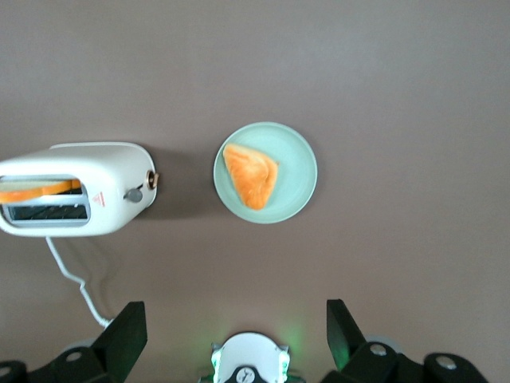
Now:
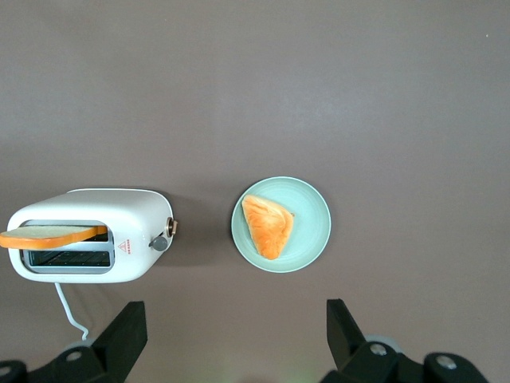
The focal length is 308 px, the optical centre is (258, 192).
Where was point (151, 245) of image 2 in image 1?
[125, 197]
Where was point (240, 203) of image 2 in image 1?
[221, 152]
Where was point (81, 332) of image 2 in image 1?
[78, 284]
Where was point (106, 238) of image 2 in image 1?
[80, 192]
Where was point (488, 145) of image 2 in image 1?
[494, 79]
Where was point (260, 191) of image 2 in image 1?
[242, 140]
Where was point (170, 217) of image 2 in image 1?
[151, 170]
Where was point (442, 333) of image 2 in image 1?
[435, 280]
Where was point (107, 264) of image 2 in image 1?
[85, 217]
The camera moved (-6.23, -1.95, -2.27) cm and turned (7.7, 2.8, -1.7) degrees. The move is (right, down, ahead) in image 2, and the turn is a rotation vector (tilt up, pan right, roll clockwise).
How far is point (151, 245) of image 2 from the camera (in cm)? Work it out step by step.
In image 1: (125, 197)
Lens distortion: small
Without the rotation = (125, 197) rotated by (-7.7, -2.8, 1.7) degrees = (104, 235)
Disparity in x = 104 - 151 = -47 px
Pixels from centre = 104 - 258 = -154 px
Depth = (focal length × move right - pixels from centre × move ahead) / disparity = (308 × (-6.23) - (-154) × (-2.27)) / (-47) = (-1918.84 - 349.58) / (-47) = -2268.42 / (-47) = 48.3 cm
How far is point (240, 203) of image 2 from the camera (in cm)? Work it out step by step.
In image 1: (221, 152)
Lens distortion: small
Without the rotation = (221, 152) rotated by (-7.7, -2.8, 1.7) degrees = (207, 192)
Disparity in x = 207 - 240 = -33 px
Pixels from centre = 207 - 258 = -51 px
Depth = (focal length × move right - pixels from centre × move ahead) / disparity = (308 × (-6.23) - (-51) × (-2.27)) / (-33) = (-1918.84 - 115.77) / (-33) = -2034.61 / (-33) = 61.7 cm
